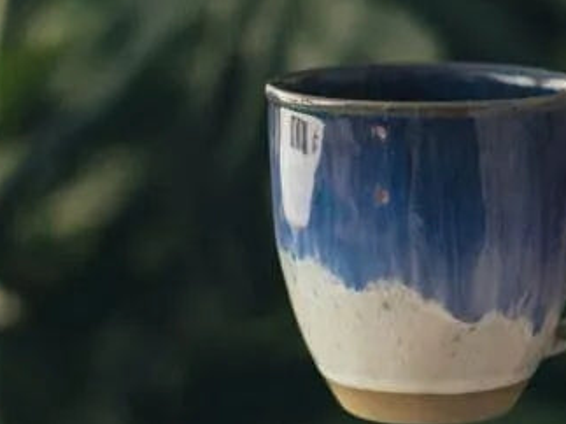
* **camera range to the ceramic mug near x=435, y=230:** 75.6 cm
